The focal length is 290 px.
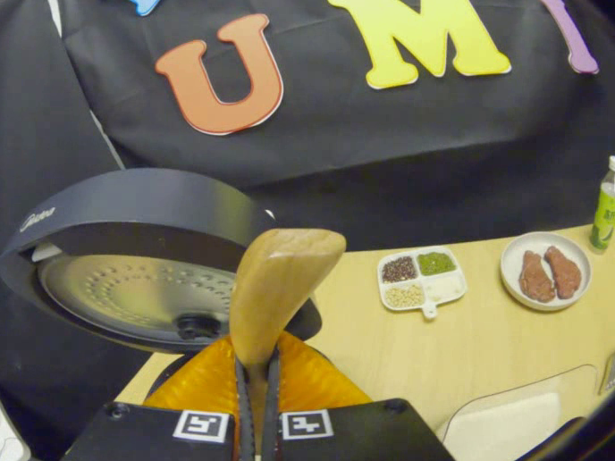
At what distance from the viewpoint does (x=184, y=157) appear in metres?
0.610

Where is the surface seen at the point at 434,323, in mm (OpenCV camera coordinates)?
(218, 173, 421)

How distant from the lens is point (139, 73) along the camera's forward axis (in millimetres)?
489

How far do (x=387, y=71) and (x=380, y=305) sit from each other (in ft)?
1.699

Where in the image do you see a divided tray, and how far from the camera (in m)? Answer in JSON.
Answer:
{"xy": [422, 279], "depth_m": 0.499}

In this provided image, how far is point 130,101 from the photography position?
1.729ft

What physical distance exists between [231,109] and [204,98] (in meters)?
0.069

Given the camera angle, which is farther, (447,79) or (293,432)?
(447,79)

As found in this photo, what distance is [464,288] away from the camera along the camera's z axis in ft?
1.470

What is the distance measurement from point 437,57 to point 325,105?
29.2 cm

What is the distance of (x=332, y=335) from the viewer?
45.9 centimetres

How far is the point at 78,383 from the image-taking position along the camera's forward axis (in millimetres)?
554

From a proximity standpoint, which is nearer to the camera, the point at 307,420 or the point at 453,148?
the point at 307,420

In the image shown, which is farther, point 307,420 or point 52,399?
point 52,399

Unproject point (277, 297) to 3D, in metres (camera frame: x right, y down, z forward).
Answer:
(-0.009, 0.025, 0.093)

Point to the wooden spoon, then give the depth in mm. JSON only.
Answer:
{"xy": [279, 286], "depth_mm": 91}

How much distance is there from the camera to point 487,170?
0.561 meters

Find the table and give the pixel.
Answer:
(483, 348)

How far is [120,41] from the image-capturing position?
0.412 m

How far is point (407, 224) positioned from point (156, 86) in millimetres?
706

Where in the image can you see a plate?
(543,272)
